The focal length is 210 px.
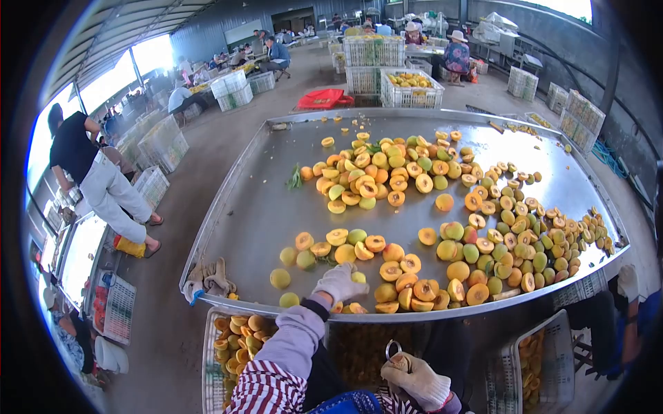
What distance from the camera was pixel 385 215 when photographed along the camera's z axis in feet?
2.346

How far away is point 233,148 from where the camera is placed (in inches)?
75.18

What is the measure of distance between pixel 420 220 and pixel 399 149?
271 mm

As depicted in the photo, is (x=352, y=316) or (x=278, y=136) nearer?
(x=352, y=316)

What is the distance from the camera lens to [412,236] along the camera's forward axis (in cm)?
64.1

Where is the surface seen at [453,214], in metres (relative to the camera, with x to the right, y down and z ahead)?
(0.373, 0.019, 0.689)

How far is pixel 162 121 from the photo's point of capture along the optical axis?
1.627 metres

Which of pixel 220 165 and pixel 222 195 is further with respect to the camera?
pixel 220 165

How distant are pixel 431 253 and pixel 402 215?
16.4 centimetres

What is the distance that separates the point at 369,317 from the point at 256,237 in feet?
1.575

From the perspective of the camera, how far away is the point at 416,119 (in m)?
1.140

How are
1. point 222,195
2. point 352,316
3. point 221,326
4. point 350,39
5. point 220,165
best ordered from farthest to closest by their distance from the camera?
point 220,165 → point 350,39 → point 222,195 → point 221,326 → point 352,316

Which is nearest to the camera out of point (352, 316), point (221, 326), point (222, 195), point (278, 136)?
point (352, 316)

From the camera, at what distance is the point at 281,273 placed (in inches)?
22.27

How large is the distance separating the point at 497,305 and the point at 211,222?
100.9 centimetres

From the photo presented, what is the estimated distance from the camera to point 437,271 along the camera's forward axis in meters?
0.569

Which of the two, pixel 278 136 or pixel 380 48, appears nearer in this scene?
pixel 278 136

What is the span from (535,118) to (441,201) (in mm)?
2346

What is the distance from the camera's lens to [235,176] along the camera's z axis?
898mm

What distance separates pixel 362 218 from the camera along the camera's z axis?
28.41 inches

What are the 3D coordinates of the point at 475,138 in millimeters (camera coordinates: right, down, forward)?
(700, -389, 979)

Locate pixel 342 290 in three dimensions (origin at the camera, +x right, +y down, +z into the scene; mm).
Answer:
(-14, 175, 429)

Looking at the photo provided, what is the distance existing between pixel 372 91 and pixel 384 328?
6.043 feet
